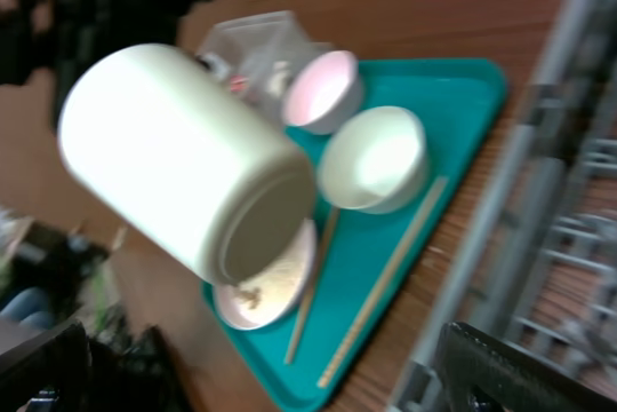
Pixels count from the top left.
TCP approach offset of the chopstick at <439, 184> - 27 centimeters
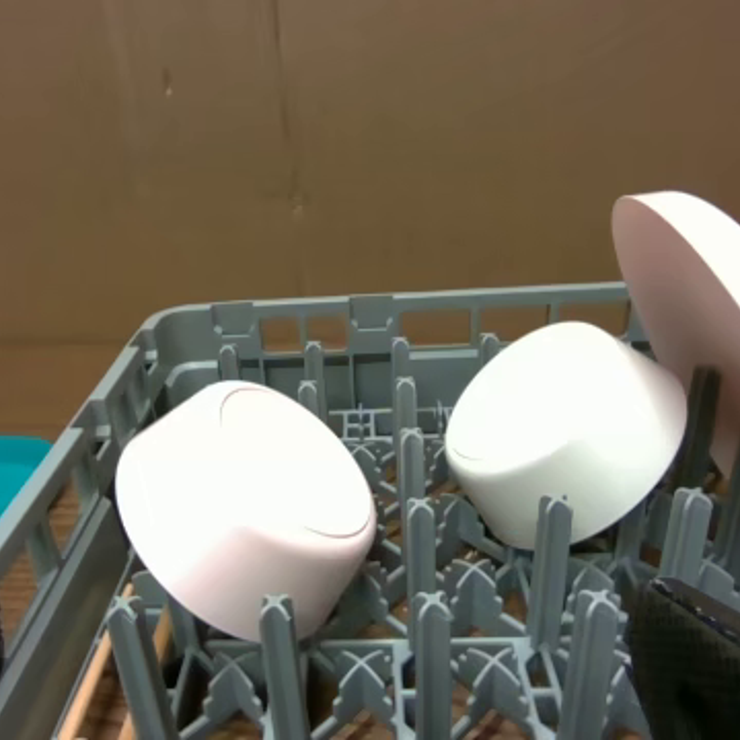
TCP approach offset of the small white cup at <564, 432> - 17 centimeters
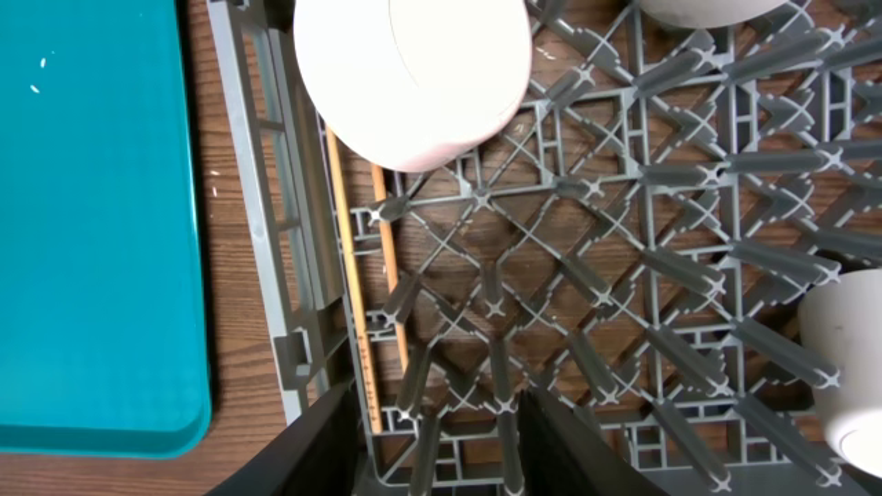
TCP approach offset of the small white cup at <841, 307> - 13 centimeters
